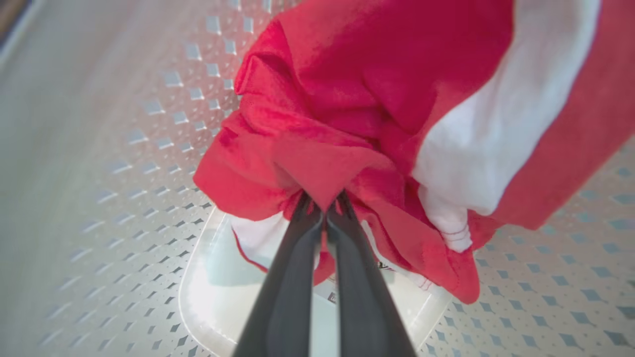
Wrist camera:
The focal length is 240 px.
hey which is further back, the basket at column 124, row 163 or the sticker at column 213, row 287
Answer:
sticker
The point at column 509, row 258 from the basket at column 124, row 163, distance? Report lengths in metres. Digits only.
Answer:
0.225
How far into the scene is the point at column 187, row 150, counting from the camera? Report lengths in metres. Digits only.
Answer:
0.113
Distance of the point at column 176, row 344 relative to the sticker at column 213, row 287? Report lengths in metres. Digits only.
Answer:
0.041
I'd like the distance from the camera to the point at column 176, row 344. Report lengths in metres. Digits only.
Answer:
0.156
